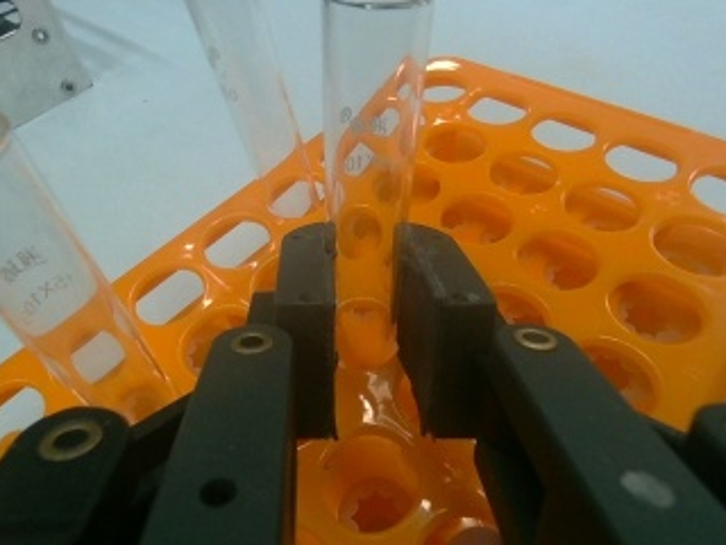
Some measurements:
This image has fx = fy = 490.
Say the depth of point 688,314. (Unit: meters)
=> about 0.110 meters
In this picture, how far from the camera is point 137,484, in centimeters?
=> about 6.0 centimeters
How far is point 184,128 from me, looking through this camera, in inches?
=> about 10.1 inches
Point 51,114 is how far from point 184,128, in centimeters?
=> about 9.2 centimeters
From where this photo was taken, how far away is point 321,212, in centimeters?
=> about 13.8 centimeters
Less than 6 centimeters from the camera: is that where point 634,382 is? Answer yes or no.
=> no
